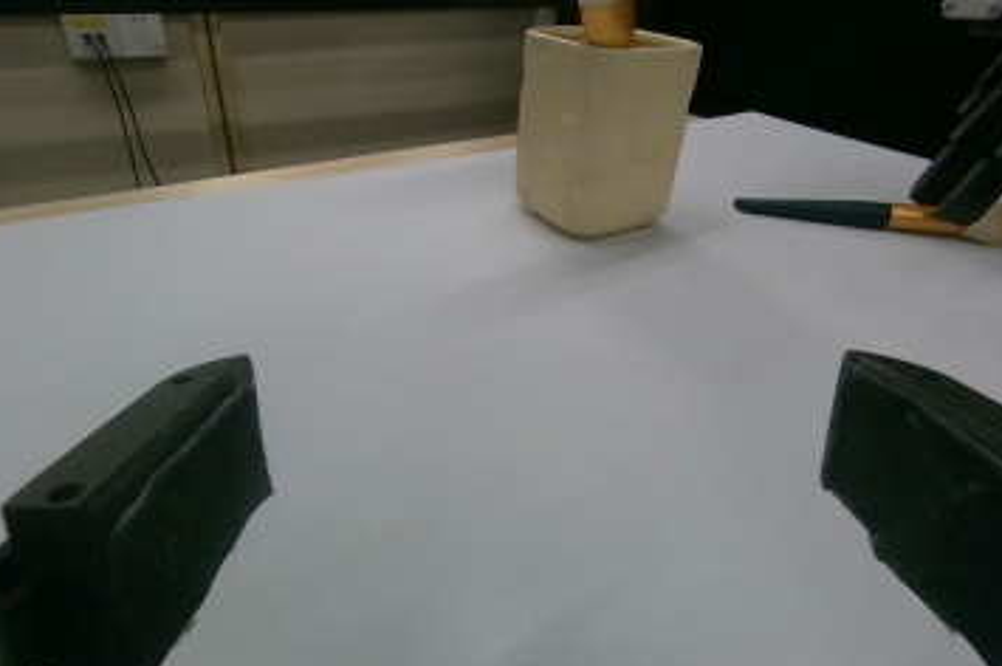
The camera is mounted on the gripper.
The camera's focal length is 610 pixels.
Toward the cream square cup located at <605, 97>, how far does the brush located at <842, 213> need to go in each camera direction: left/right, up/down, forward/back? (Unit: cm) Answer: left: 17.8 cm, then up: 4.2 cm, then back: 8.9 cm
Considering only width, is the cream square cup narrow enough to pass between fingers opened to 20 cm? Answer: yes
